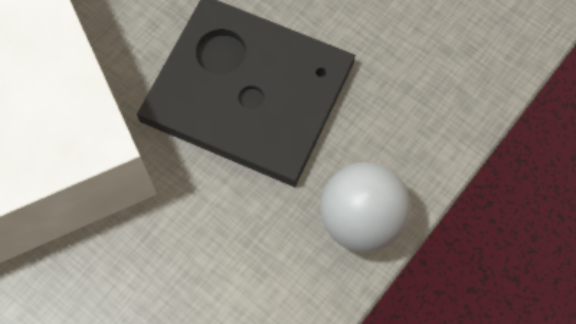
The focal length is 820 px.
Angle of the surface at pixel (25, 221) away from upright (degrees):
0
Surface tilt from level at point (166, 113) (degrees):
0
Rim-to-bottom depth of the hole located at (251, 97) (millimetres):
6
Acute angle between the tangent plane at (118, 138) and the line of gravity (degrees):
90
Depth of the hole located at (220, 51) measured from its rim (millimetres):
11
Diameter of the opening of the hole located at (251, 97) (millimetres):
21
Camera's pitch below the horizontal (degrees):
69
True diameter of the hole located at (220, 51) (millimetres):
42
